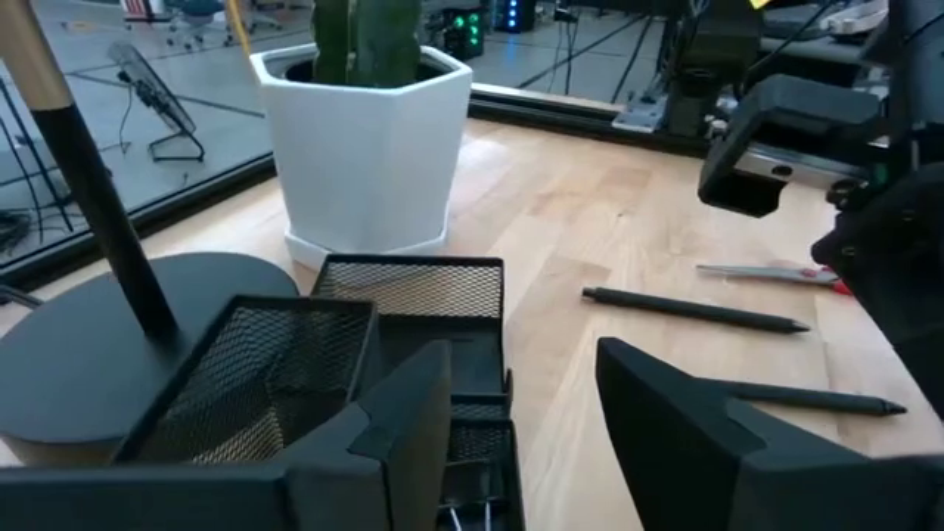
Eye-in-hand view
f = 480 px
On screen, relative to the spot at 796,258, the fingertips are lower.
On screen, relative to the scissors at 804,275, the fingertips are lower.
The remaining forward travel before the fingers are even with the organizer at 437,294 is 0.172 m.
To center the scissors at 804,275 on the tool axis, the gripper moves 0.237 m to the right and 0.070 m down.
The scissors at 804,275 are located 0.344 m from the end effector's fingertips.
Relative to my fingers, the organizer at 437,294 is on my left.
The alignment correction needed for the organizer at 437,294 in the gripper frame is 0.034 m to the left and 0.058 m down.
